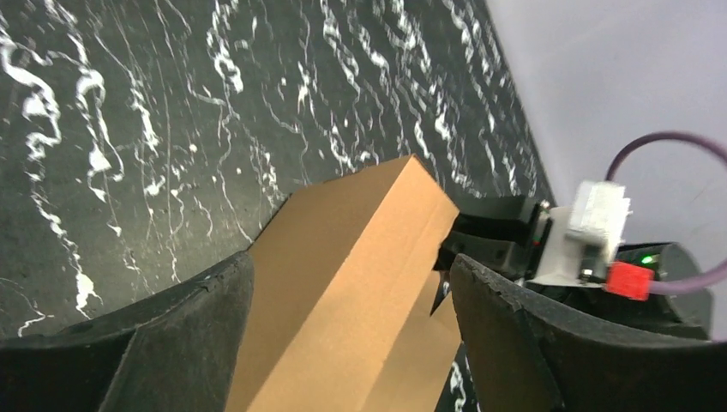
closer to viewer the point at column 608, row 130 vs the point at column 312, row 391 = The point at column 312, row 391.
depth reading for the point at column 277, row 202 = 0.401 m.
the point at column 111, row 41 observed depth = 0.343 m.
farther object (the point at column 569, row 347 | the point at column 459, row 372) = The point at column 459, row 372.
the point at column 706, row 312 depth from viewpoint = 0.251 m.
estimated 3D distance, the point at column 312, row 391 to the point at column 459, row 372 = 0.359 m.
distance from the point at column 706, row 312 to the point at column 111, row 41 = 0.531 m.
